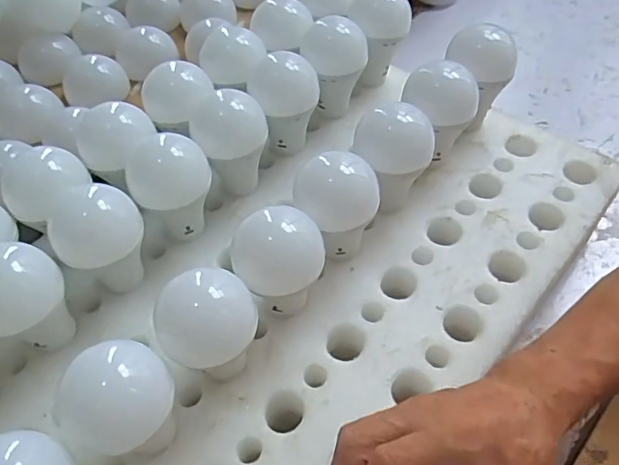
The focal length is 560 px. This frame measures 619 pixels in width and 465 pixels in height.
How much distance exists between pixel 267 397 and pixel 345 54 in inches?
12.74

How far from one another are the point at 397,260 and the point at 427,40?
438 millimetres

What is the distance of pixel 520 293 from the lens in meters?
0.45

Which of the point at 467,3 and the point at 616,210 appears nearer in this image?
the point at 616,210

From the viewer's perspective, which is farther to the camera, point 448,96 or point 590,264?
point 590,264

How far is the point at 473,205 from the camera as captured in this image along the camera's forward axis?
0.51 meters

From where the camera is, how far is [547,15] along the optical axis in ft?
2.74

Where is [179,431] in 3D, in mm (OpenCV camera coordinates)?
(-92, 140, 395)

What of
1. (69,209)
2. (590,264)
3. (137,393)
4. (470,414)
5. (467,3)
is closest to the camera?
(470,414)

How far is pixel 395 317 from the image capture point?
1.461 ft

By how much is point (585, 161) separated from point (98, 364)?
465mm

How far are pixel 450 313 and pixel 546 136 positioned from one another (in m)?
0.23

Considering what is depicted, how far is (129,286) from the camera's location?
18.54 inches

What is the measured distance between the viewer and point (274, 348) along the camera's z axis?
432 millimetres

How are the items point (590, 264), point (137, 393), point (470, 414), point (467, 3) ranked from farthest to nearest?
point (467, 3)
point (590, 264)
point (137, 393)
point (470, 414)

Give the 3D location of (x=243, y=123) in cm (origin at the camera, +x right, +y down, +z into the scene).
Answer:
(-5.6, -9.2, 47.6)

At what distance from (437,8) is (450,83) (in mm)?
422

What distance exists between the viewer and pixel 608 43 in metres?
0.78

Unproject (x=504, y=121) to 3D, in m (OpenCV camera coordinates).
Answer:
(0.201, -0.113, 0.577)

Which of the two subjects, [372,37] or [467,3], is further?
[467,3]

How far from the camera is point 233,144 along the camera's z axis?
0.47 metres

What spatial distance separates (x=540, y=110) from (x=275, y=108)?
0.38 m

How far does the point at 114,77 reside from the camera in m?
0.59
